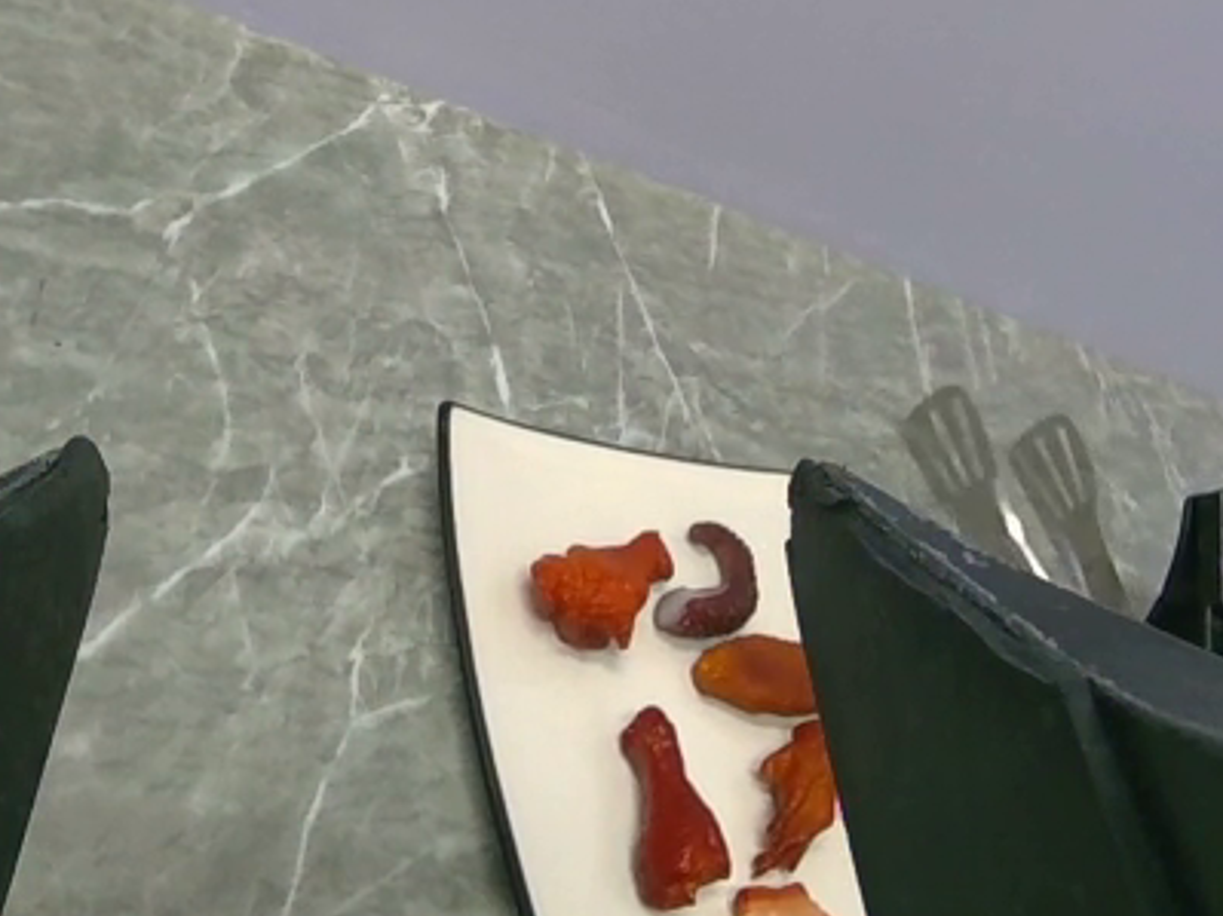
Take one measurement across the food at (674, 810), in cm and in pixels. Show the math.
Physical size ~ 5.7 cm
Opposite edges: (665, 719), (685, 905)
Size in the image = sqrt((685 - 665)**2 + (905 - 719)**2) = 187 px
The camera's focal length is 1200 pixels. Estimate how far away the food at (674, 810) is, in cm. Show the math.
Distance = focal length * physical size / size in the image = 1200 * 5.7 / 187 = 36.6 cm
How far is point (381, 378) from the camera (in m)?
0.466
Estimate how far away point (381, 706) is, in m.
0.374
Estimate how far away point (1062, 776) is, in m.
0.078
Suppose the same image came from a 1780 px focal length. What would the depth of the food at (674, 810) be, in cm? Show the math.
Distance = focal length * physical size / size in the image = 1780 * 5.7 / 187 = 54.3 cm
